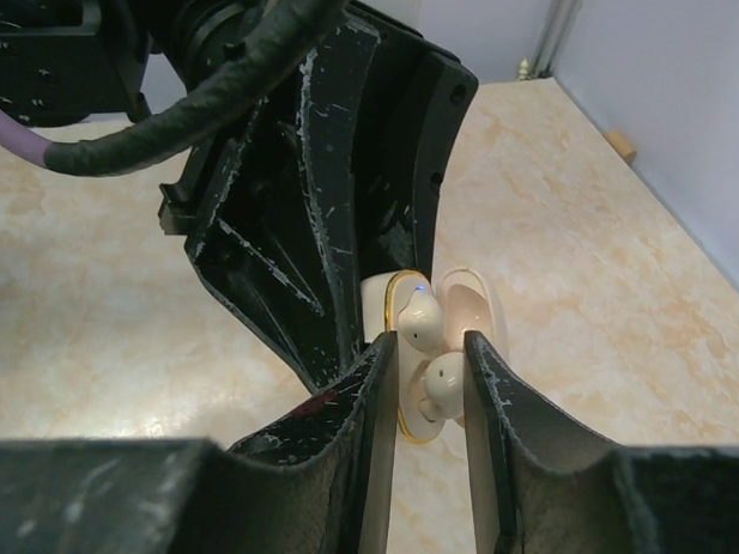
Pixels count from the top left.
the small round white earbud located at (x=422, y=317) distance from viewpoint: 15.3 cm.
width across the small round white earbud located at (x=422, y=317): 1.4 cm.
